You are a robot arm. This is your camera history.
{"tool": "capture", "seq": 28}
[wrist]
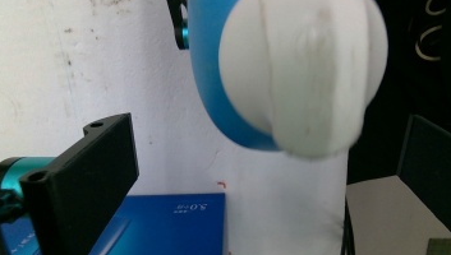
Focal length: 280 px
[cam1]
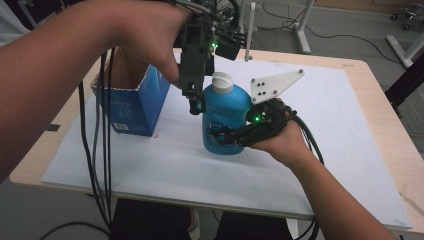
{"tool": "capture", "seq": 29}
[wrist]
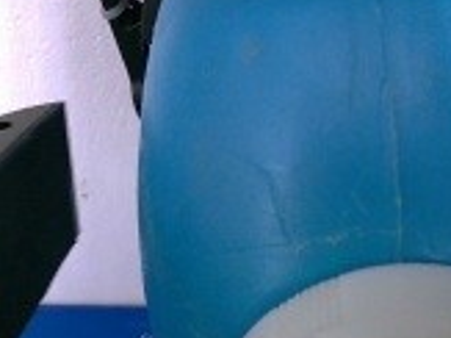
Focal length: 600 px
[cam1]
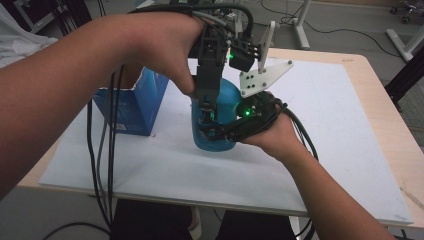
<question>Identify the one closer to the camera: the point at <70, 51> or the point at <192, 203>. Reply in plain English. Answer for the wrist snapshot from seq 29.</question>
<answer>The nearer to the camera, of the point at <70, 51> and the point at <192, 203>, is the point at <192, 203>.</answer>
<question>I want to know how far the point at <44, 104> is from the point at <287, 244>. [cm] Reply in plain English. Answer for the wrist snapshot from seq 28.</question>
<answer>The vector from the point at <44, 104> to the point at <287, 244> has a length of 32.2 centimetres.</answer>
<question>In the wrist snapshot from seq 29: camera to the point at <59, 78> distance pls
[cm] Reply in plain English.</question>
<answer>Looking through the camera, the point at <59, 78> is about 29.0 centimetres away.</answer>
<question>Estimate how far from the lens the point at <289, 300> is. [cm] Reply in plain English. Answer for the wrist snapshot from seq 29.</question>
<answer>The distance from the camera to the point at <289, 300> is 6.7 centimetres.</answer>
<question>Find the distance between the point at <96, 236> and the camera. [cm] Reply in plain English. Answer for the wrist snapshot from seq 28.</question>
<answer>From the look of it, the point at <96, 236> is 7.8 centimetres from the camera.</answer>
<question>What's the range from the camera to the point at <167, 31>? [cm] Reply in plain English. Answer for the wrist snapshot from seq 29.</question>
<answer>The point at <167, 31> is at a depth of 7.8 centimetres.</answer>
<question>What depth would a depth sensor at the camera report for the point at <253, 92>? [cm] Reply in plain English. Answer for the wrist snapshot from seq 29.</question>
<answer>From the lens, the point at <253, 92> is about 6.9 centimetres away.</answer>
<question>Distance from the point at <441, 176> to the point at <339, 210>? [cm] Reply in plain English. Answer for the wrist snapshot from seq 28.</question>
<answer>The distance of the point at <339, 210> from the point at <441, 176> is about 27.9 centimetres.</answer>
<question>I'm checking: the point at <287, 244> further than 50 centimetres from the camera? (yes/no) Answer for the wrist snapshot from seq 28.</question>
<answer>No</answer>
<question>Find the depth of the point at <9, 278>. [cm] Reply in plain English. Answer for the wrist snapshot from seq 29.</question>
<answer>Seen from the camera, the point at <9, 278> lies at a depth of 8.9 centimetres.</answer>
